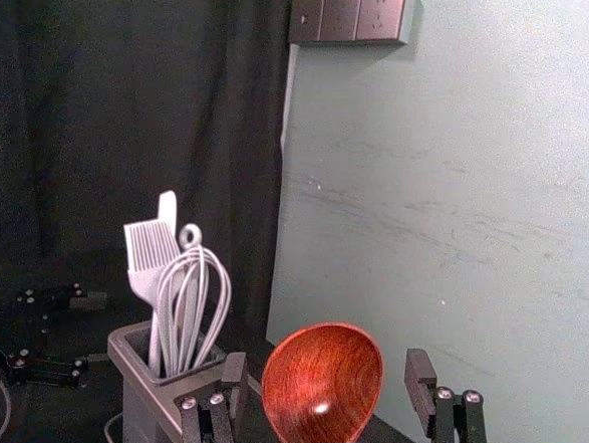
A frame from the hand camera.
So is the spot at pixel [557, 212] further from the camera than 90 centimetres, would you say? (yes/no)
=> no
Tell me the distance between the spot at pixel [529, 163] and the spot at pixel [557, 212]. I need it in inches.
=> 3.3
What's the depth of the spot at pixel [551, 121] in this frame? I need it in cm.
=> 56.2
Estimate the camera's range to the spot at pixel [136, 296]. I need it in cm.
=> 66.7
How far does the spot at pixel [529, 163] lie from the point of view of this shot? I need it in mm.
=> 588
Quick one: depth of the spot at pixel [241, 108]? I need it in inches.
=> 33.9
